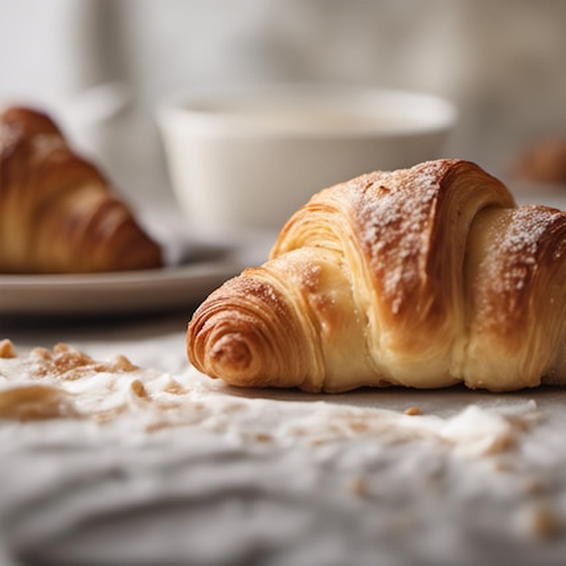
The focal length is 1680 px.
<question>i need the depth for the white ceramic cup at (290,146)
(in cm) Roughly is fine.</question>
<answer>It's roughly 61cm from the lens.</answer>
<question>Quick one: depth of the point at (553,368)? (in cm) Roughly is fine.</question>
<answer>45cm.</answer>
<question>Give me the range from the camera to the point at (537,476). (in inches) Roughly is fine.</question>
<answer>It's roughly 16in from the lens.</answer>
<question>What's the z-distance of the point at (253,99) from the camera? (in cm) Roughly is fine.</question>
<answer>68cm from the camera.</answer>
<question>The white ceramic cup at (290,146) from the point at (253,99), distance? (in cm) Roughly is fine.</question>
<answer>Close to 8cm.</answer>
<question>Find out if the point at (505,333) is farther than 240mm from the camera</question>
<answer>yes</answer>
